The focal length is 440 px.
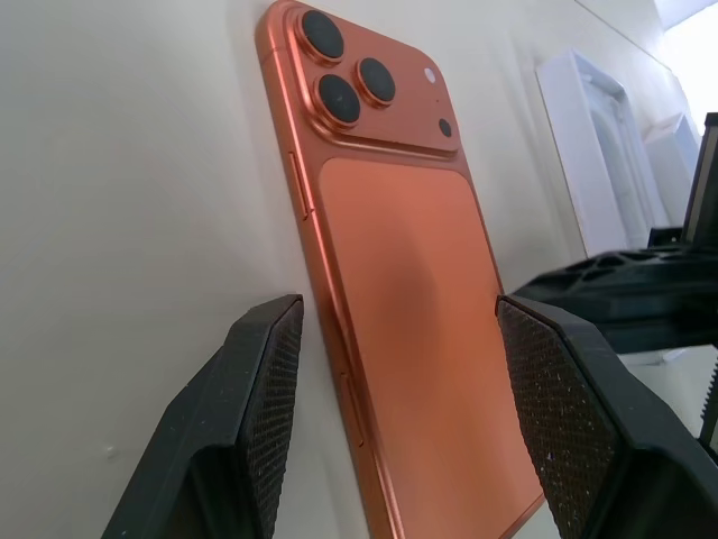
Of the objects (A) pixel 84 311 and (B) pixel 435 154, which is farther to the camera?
(B) pixel 435 154

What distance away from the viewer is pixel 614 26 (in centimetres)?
40.1

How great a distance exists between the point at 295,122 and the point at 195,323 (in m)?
0.05

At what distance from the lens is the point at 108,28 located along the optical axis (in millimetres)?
90

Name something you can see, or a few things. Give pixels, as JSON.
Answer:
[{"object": "phone", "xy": [415, 314]}]

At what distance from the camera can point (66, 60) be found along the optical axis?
85 mm

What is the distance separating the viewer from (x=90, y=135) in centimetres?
8.5

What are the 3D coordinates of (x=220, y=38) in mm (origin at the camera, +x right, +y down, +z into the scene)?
(-34, -58, 108)

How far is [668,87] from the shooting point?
1.658ft

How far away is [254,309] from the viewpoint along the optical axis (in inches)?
3.65

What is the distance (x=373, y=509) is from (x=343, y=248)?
61mm

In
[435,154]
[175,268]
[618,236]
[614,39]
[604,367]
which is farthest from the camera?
[614,39]

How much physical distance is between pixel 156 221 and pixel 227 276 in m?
0.02

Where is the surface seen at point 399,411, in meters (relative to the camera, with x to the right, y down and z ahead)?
(0.010, 0.035, 0.112)

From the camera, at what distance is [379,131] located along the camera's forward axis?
0.13m

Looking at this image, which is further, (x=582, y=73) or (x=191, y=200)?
(x=582, y=73)

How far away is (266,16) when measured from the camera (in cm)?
11.3
